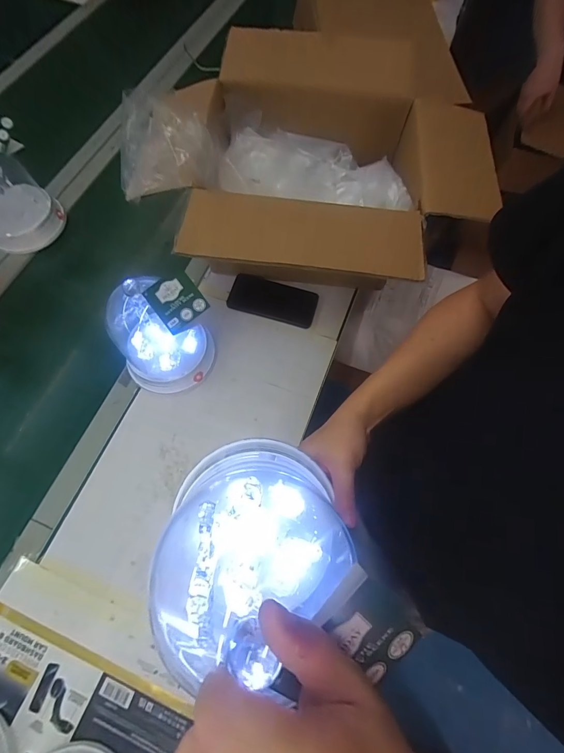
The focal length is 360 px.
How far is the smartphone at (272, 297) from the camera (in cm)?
70.1
